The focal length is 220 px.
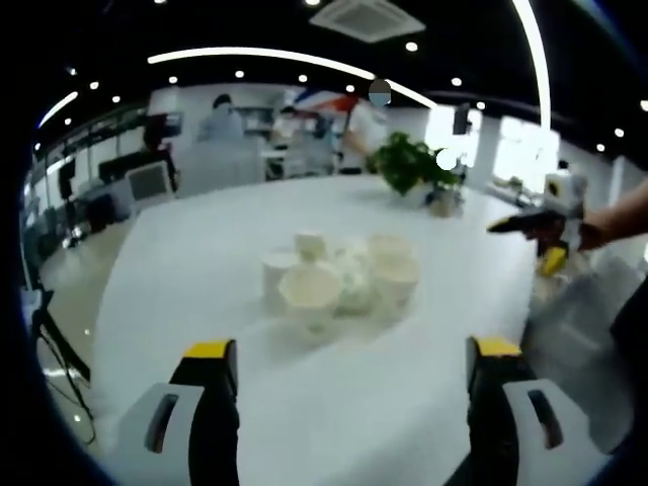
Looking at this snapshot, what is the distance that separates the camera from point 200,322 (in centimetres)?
25.7

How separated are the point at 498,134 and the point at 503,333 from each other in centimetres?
525.6

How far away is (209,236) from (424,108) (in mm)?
5824

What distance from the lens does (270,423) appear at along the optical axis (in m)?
0.156

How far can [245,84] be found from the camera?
3413 mm

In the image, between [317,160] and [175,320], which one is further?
[317,160]

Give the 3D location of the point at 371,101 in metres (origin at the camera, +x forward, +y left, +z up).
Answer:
(1.424, -0.213, 1.169)

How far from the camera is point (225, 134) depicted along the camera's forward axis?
1.686 metres

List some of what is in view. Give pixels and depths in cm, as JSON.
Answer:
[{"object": "potted plant", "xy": [411, 167], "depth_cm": 73.6}, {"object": "paper cups", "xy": [311, 289], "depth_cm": 24.6}]

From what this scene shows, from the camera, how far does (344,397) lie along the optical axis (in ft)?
0.647

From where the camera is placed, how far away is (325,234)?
1.823 ft

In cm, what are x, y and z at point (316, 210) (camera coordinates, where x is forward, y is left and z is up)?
(72.0, 9.4, 13.0)

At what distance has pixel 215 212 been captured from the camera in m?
0.653

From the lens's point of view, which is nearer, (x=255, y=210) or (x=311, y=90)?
(x=255, y=210)

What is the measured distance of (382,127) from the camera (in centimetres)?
147.9

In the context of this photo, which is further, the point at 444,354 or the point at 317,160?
the point at 317,160

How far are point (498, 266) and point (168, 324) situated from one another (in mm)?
740

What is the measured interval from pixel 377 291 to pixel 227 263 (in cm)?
30.6
